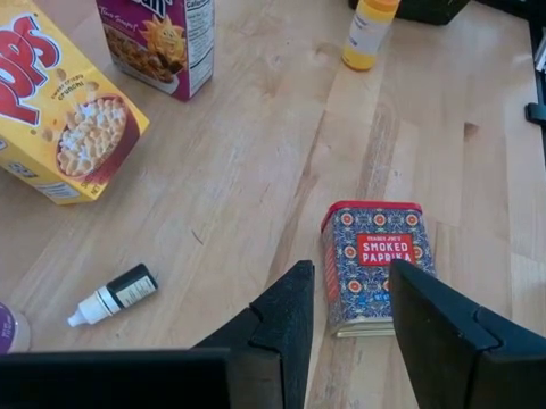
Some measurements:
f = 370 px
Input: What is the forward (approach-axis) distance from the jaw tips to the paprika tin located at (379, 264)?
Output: 107 mm.
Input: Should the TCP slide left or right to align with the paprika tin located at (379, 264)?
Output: Right.
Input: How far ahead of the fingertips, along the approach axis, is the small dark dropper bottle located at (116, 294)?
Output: 85 mm.
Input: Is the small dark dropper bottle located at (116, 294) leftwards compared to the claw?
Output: Yes.
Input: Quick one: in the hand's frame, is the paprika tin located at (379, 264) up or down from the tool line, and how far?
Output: 56 mm down.
